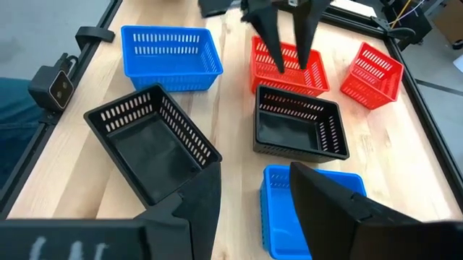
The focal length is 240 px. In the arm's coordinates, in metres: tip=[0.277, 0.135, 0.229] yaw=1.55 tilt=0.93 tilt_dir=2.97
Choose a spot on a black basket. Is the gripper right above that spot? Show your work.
Black basket: at (298, 122)
Going straight down, the gripper lands at: (206, 240)
Offset right in the image: about 0.162 m
Offset up in the image: about 0.213 m
Image right, in the arm's axes = (cos(yaw), sin(yaw)) = (cos(1.55), sin(1.55)) = (0.021, 1.000)
Image up, in the arm's axes = (-sin(yaw), cos(yaw)) = (-1.000, 0.021)
Move = offset right * image right + offset up * image up = 0.162 * (0.021, 1.000) + 0.213 * (-1.000, 0.021) = (-0.210, 0.166) m
Goal = tip + move = (0.277, 0.135) + (-0.210, 0.166) = (0.067, 0.301) m
Distance to move = sqrt((-0.210)^2 + 0.166^2) = 0.268 m
Lined up (within 0.02 m)? 0.268 >= 0.02, so no
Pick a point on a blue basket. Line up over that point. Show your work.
Blue basket: at (169, 53)
Going straight down, the gripper lands at: (206, 240)
Offset right in the image: about -0.094 m
Offset up in the image: about 0.320 m
Image right, in the arm's axes = (cos(yaw), sin(yaw)) = (cos(1.55), sin(1.55)) = (0.021, 1.000)
Image up, in the arm's axes = (-sin(yaw), cos(yaw)) = (-1.000, 0.021)
Move = offset right * image right + offset up * image up = -0.094 * (0.021, 1.000) + 0.320 * (-1.000, 0.021) = (-0.322, -0.087) m
Goal = tip + move = (0.277, 0.135) + (-0.322, -0.087) = (-0.045, 0.048) m
Distance to move = sqrt((-0.322)^2 + (-0.087)^2) = 0.334 m
Lined up already (within 0.02 m)? 0.334 >= 0.02, so no
